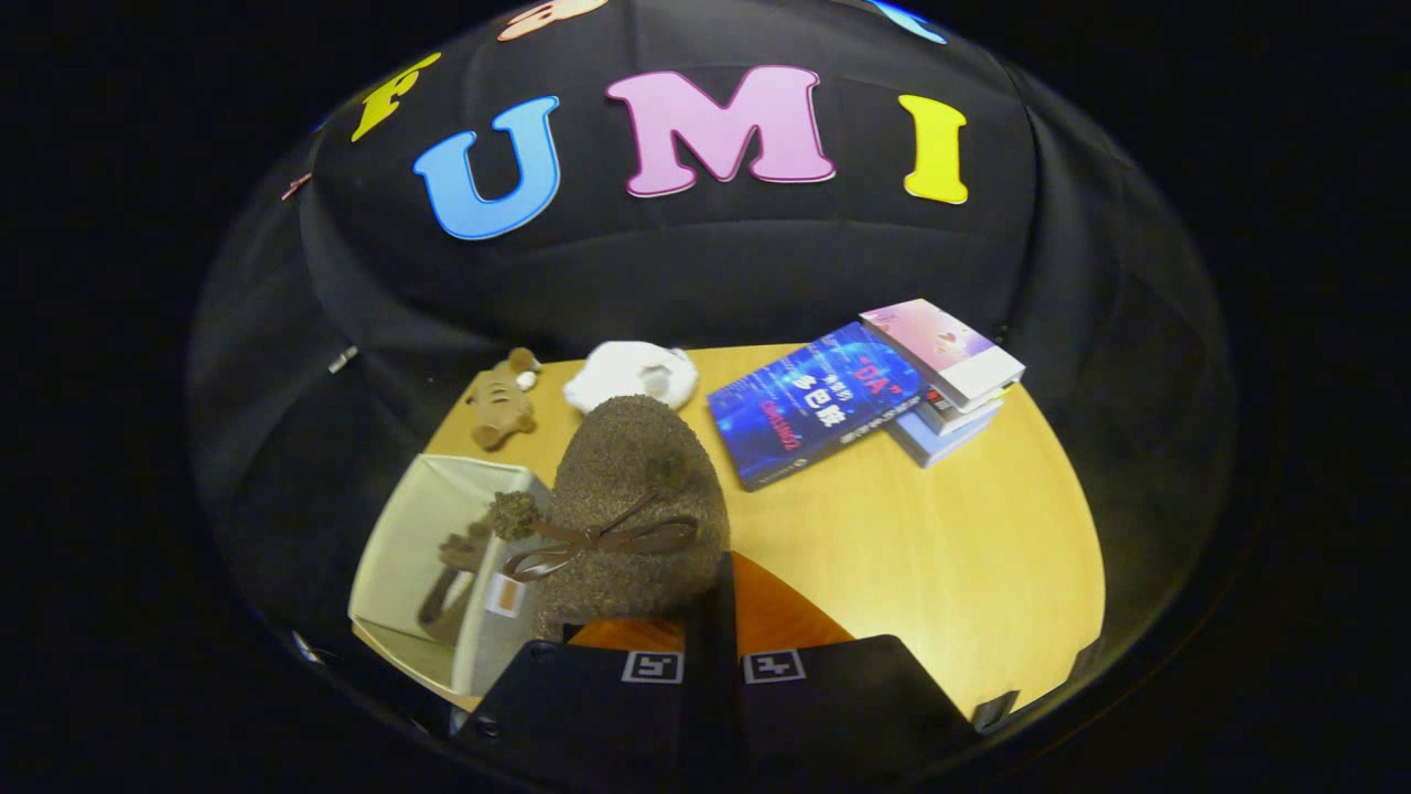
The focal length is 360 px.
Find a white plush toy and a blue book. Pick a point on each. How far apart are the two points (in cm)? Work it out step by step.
White plush toy: at (631, 375), depth ≈ 47.3 cm
Blue book: at (810, 403), depth ≈ 44.1 cm
Offset in the image plane ≈ 23.6 cm
Depth offset = 47.3 - 44.1 = 3.2 cm
Distance = √(offset in the image plane² + depth offset²) = √(23.6² + 3.2²) = 23.8 cm
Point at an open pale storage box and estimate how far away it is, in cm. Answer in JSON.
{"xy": [424, 551], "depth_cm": 29.9}
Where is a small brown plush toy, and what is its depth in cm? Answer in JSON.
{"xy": [502, 403], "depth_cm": 55.6}
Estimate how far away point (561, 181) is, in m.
0.462
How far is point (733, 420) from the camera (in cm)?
47.1
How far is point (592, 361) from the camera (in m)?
0.485
